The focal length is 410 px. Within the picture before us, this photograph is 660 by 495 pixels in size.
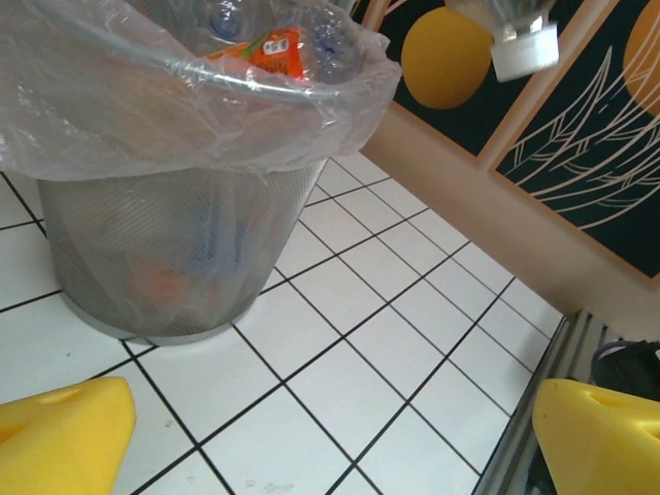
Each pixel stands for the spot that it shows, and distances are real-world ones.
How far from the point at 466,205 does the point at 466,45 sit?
0.292 metres

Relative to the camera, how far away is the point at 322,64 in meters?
0.314

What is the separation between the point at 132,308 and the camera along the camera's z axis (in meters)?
0.344

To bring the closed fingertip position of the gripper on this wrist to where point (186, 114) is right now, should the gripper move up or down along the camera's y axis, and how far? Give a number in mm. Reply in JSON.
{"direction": "up", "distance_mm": 102}

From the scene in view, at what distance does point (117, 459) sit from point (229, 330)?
34.6 centimetres

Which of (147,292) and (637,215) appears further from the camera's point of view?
(637,215)

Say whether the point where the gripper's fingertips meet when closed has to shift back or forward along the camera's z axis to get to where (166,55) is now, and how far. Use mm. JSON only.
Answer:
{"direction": "forward", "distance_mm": 94}

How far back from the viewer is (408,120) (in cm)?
83.4

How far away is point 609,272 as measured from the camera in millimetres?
691

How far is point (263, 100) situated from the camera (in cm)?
21.3

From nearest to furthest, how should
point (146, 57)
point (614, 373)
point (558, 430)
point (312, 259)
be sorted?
point (558, 430), point (146, 57), point (614, 373), point (312, 259)

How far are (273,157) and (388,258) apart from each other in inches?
15.87

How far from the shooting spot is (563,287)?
0.744 metres

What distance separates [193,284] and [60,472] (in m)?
0.271

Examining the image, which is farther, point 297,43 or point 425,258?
point 425,258

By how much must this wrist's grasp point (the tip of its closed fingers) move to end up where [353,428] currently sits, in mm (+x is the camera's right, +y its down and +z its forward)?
(23, 141, 305)

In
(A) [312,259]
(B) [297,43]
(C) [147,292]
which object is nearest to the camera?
(B) [297,43]

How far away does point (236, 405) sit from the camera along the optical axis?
372 millimetres

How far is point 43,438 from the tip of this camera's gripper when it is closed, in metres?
0.055

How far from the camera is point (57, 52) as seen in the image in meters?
0.190

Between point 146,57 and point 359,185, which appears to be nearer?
point 146,57

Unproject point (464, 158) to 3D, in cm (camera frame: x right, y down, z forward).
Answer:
(26.4, -17.7, 78.7)

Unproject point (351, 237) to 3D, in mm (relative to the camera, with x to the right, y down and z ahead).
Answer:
(35, -19, 627)

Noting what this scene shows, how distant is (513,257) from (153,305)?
2.203ft

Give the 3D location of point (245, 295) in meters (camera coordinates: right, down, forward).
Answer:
(-0.081, 0.045, 0.401)

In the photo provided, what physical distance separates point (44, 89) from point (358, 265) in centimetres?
43.7

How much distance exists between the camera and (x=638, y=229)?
0.648 meters
